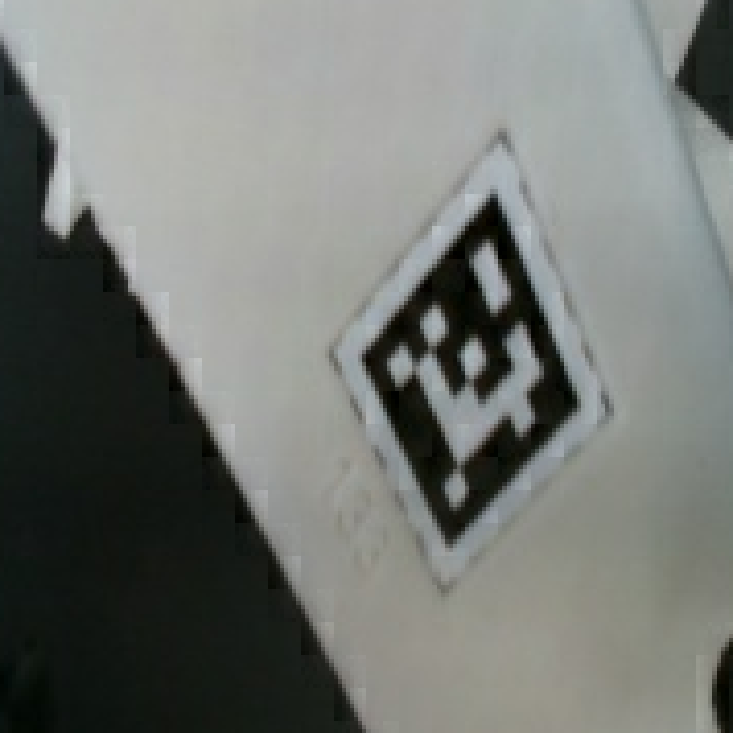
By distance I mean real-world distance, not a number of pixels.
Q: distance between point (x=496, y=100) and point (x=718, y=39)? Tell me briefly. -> Approximately 20.3 cm.
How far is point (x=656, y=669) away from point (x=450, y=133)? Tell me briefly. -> It comes to 5.2 cm.
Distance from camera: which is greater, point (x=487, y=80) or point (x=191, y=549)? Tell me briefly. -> point (x=191, y=549)
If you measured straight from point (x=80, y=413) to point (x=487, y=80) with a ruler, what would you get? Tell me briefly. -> The distance is about 23.2 cm.
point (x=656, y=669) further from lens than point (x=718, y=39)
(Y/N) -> N.
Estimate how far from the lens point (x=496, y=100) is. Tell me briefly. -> 7.2 cm or so.
